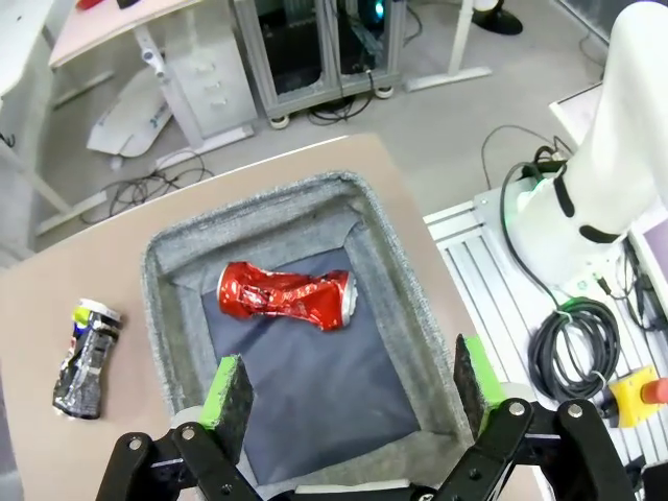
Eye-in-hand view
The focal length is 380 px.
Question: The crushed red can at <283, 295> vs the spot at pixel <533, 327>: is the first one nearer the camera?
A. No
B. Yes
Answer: B

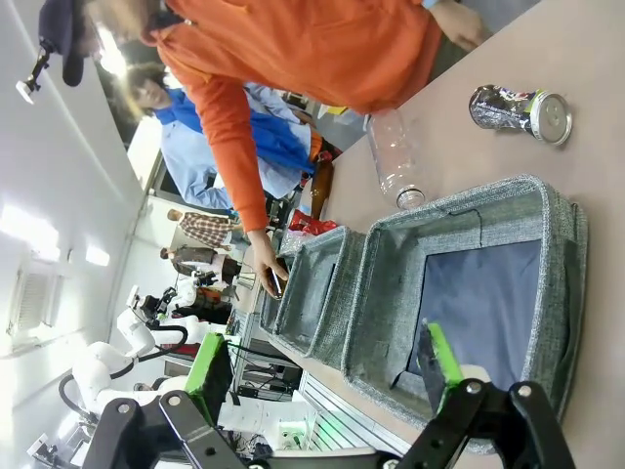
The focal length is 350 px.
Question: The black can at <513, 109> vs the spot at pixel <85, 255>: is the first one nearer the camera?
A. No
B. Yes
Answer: B

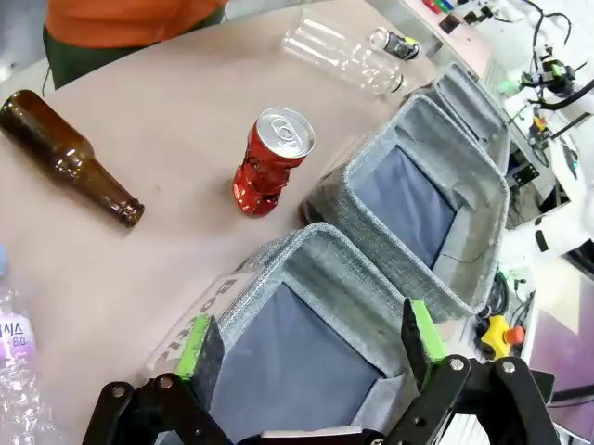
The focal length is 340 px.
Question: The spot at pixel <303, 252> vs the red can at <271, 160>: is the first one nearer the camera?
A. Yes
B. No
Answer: B

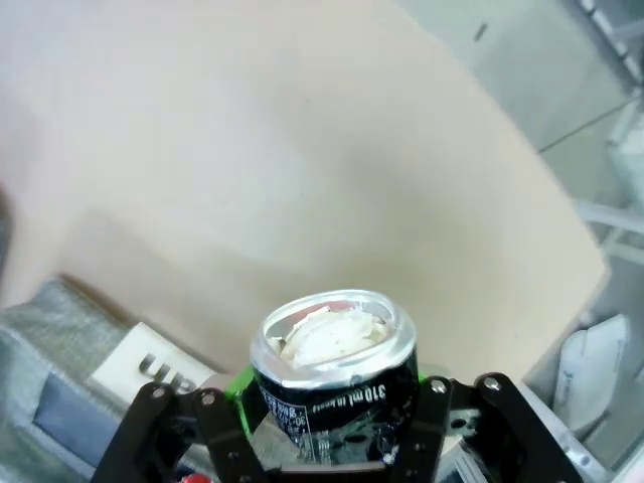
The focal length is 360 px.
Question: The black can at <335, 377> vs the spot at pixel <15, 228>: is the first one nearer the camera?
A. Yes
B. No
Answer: A

